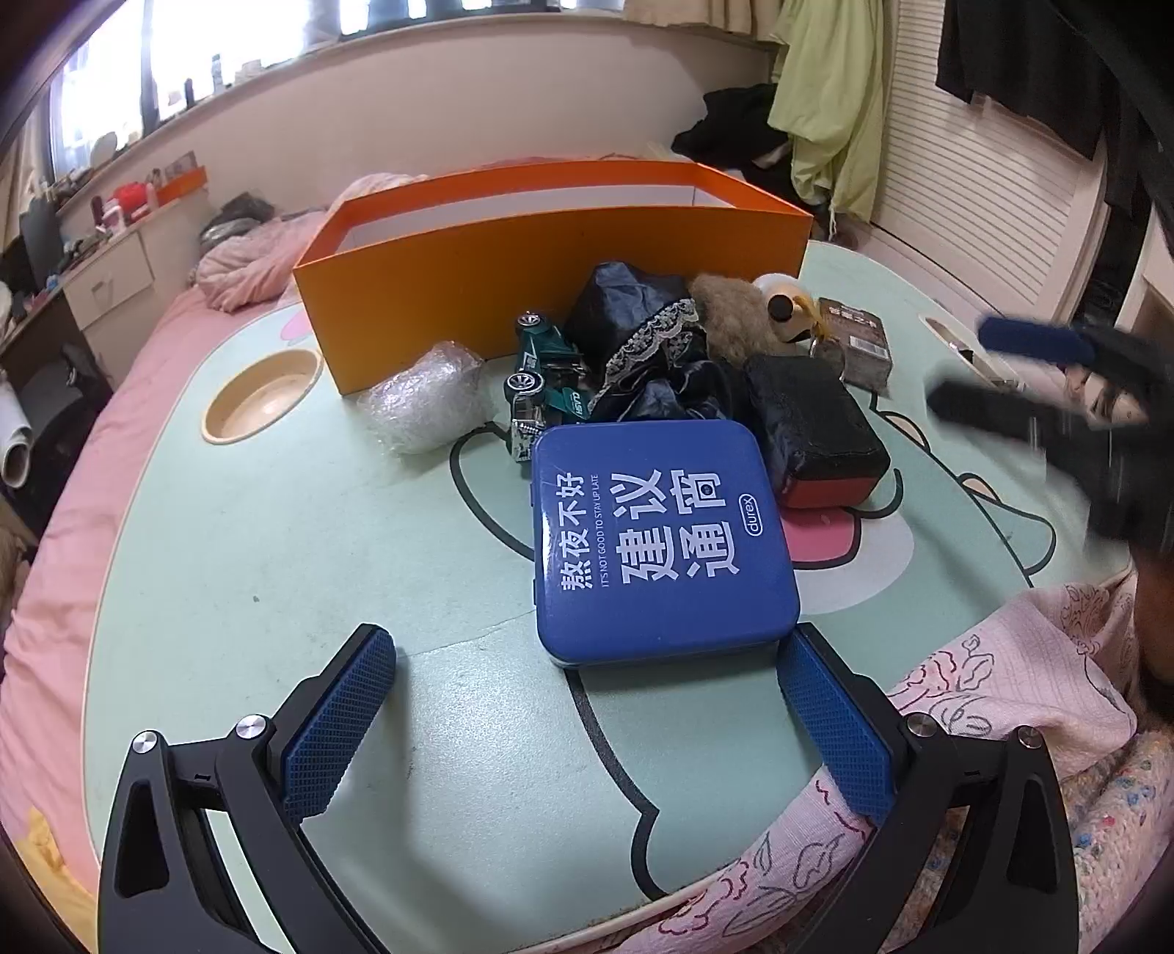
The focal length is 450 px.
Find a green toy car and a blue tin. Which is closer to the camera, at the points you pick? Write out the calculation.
Green toy car: pixel (543, 382), depth ≈ 15.0 cm
Blue tin: pixel (660, 543), depth ≈ 10.6 cm
Depths: 10.6 < 15.0
Answer: blue tin
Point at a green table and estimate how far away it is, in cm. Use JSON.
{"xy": [293, 529], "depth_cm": 13.1}
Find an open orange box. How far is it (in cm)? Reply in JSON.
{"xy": [551, 257], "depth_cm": 16.0}
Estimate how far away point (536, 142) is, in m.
1.005
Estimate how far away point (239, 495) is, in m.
0.137
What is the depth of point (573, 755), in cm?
9.6
